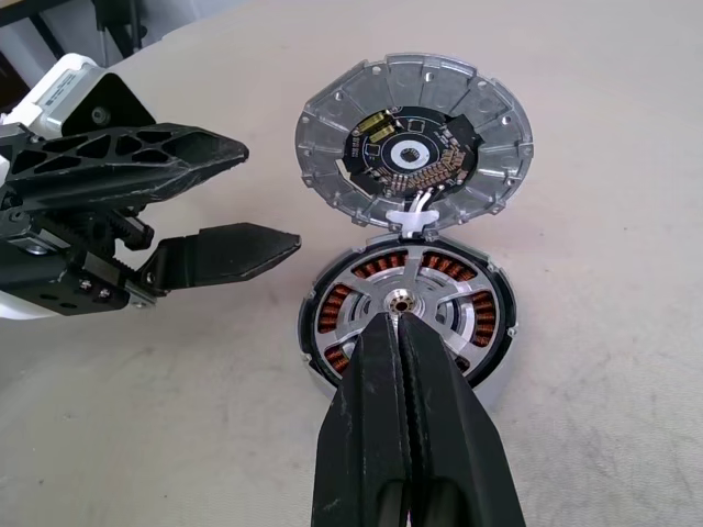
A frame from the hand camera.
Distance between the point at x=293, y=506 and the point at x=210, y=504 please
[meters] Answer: 0.035 m
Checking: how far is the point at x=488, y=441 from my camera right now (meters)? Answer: 0.065 m
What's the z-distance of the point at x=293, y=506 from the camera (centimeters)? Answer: 16.4 cm
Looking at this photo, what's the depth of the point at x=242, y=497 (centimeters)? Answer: 17.0 cm
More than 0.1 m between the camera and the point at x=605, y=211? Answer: yes
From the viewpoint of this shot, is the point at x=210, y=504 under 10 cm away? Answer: no
